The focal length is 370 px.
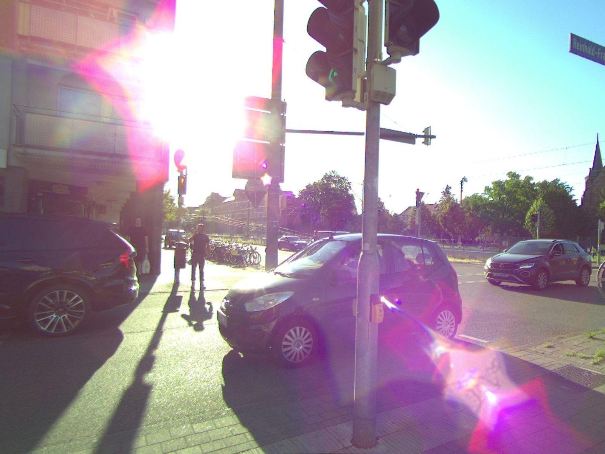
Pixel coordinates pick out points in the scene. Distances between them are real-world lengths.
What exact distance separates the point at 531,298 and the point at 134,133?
1212 cm

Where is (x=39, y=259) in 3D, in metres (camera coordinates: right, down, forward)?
(-3.69, 0.45, 5.52)

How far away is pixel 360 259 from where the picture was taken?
259 cm

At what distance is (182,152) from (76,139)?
115 inches

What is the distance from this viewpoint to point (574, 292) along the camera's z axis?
9.95m

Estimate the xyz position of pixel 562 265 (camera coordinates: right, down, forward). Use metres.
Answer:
(8.53, 1.23, 11.65)

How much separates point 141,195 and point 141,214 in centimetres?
61

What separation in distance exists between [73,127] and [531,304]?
12.9m

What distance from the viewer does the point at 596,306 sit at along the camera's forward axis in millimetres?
8032

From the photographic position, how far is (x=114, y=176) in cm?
1323

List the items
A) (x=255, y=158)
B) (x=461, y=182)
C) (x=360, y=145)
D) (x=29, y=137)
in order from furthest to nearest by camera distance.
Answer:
(x=461, y=182) > (x=255, y=158) > (x=29, y=137) > (x=360, y=145)

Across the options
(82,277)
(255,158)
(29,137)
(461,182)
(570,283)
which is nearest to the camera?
(82,277)

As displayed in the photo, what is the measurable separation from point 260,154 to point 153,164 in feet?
14.9

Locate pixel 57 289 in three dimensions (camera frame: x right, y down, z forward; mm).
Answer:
(-3676, 912, 5881)

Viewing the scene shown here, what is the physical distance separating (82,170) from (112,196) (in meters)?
10.9

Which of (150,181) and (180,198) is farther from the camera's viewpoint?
(150,181)

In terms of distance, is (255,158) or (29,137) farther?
(255,158)

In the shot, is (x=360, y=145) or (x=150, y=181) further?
(x=150, y=181)

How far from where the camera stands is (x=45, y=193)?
47.2 ft

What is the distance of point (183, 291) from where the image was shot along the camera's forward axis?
393 inches

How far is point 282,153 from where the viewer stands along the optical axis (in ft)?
51.2

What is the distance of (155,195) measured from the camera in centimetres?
1308

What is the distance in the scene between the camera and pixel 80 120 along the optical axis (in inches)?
440
